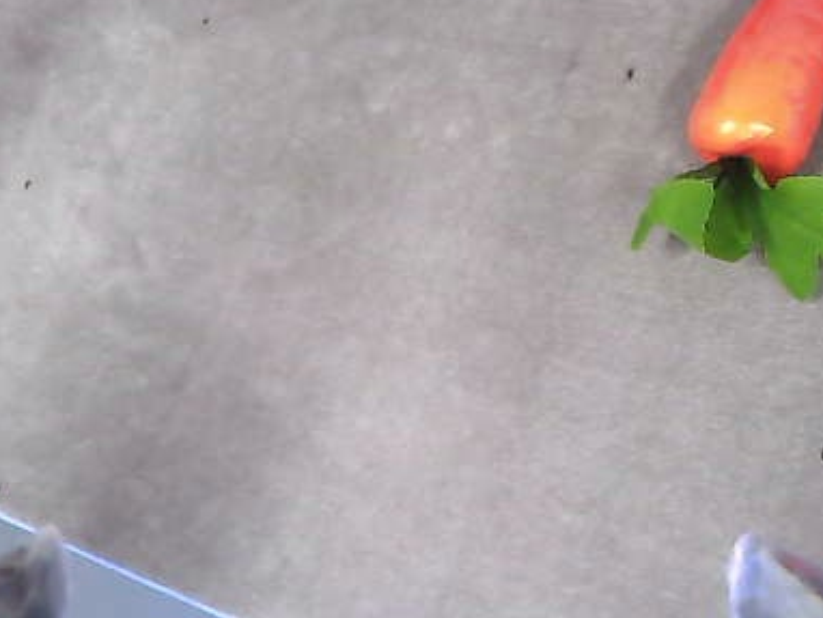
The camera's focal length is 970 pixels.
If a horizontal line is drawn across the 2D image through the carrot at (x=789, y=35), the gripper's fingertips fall below it.
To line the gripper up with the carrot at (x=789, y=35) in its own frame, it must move 61 millimetres up.
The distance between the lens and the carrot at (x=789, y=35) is 330 millimetres.
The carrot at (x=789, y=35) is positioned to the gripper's right.
